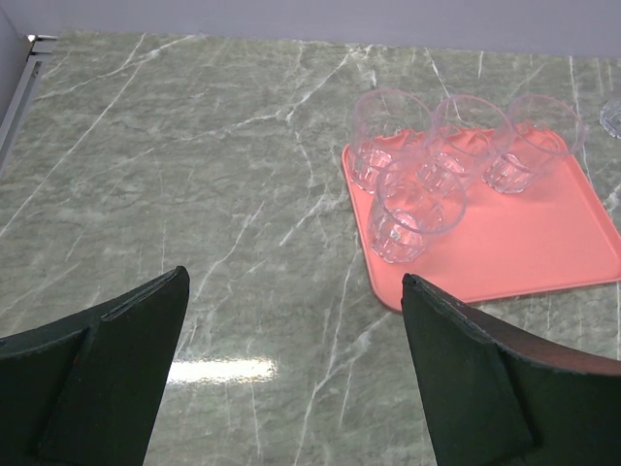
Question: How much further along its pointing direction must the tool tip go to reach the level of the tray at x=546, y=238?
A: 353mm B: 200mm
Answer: B

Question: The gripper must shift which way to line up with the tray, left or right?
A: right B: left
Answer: A

